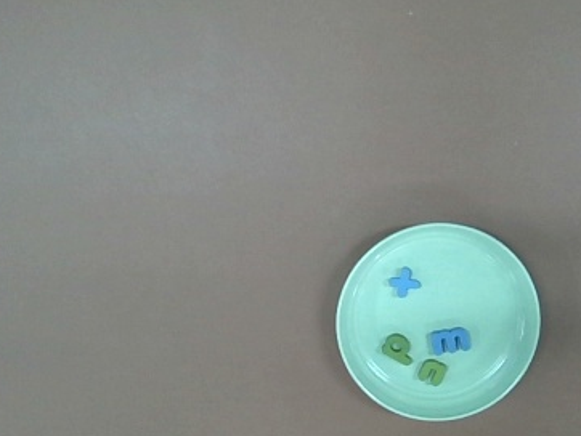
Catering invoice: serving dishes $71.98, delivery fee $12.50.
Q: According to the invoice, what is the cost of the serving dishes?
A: The serving dishes cost $71.98.
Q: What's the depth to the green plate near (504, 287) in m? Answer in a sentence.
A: The distance between the lens and the green plate near (504, 287) is 0.597 metres.
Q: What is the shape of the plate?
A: Round
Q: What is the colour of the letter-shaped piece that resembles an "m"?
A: Blue
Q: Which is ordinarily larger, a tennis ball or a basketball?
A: A basketball is ordinarily larger than a tennis ball.
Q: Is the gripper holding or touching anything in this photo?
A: No gripper is visible in the photo, and nothing appears to be held or touched.
